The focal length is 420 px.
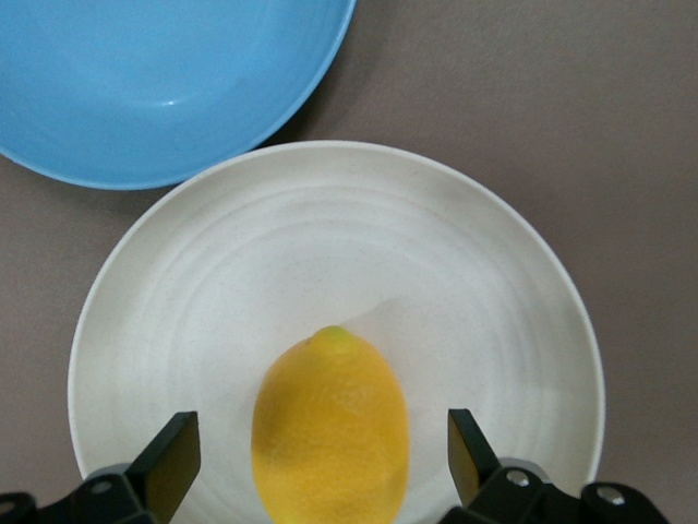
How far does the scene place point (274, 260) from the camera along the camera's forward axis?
0.608 feet

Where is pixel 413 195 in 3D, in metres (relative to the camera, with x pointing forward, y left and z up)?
(0.171, -0.025, 0.027)

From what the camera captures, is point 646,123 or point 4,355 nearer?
point 646,123

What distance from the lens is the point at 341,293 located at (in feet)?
0.614

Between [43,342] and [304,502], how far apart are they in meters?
0.150

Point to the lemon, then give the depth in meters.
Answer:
(329, 428), 0.155 meters

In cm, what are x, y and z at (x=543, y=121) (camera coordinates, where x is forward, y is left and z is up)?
(18.5, -8.5, 6.3)

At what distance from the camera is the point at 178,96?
7.19 inches

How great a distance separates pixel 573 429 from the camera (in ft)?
0.571

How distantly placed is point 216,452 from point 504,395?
13.2 centimetres

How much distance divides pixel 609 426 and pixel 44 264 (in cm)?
27.9

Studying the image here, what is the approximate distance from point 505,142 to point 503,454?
13.8 cm

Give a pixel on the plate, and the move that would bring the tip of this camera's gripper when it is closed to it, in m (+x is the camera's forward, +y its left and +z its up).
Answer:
[513, 283], offset (0.007, -0.076, 0.052)

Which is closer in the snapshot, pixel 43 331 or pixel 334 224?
pixel 334 224

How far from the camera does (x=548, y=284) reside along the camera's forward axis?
16.6cm

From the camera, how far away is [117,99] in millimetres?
182

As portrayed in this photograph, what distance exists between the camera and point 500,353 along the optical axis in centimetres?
17.9

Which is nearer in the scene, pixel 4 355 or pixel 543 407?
pixel 543 407

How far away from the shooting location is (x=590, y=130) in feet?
0.605
